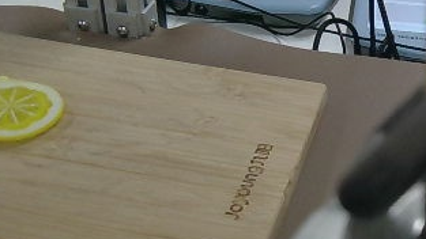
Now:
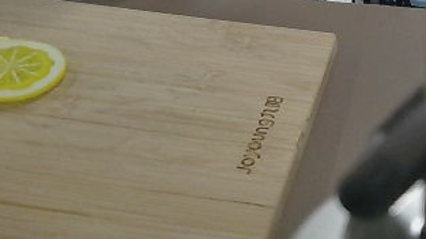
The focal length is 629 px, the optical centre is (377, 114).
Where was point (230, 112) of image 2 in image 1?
[221, 158]
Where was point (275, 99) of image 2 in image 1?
[265, 147]
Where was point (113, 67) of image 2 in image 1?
[109, 110]
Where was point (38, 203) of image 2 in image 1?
out of view
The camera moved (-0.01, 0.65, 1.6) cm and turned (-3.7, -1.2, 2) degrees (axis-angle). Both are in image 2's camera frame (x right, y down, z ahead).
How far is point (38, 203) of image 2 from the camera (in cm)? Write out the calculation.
Same point in image 1: out of view, so can't triangulate
Depth by eye ≈ 31.7 cm
